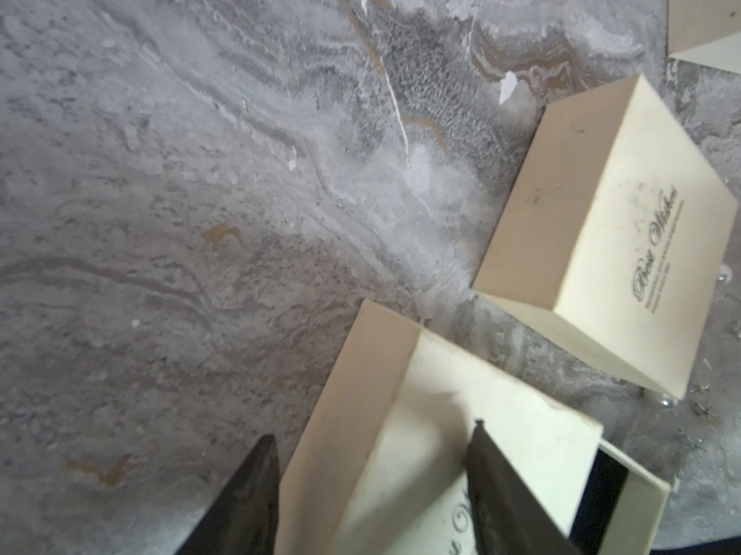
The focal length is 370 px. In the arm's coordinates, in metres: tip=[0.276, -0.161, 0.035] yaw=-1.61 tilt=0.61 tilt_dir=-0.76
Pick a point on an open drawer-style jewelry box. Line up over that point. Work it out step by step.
Open drawer-style jewelry box: pixel (430, 470)
Where the gripper would land: (371, 446)
Offset right in the picture ≈ 0.010 m
Offset up in the picture ≈ -0.002 m
Picture right, in the arm's axes = (cos(yaw), sin(yaw)) = (cos(-1.61), sin(-1.61)) = (-0.039, -0.999)
Picture up, in the arm's axes = (-sin(yaw), cos(yaw)) = (0.999, -0.039)
Move = offset right × picture right + offset up × picture up = 0.010 × (-0.039, -0.999) + (-0.002) × (0.999, -0.039) = (-0.002, -0.010) m
New position = tip + move = (0.276, -0.161) + (-0.002, -0.010) = (0.274, -0.171) m
Distance to move = √((-0.002)² + (-0.010)²) = 0.010 m
Already lined up (within 0.02 m)? 0.010 < 0.02, so yes
